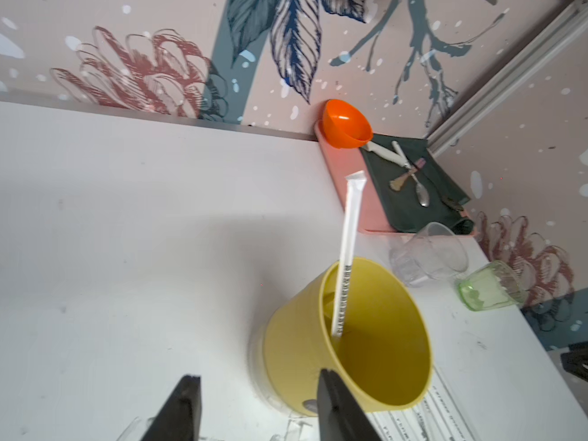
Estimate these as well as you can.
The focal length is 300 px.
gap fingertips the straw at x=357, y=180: 16.9 centimetres
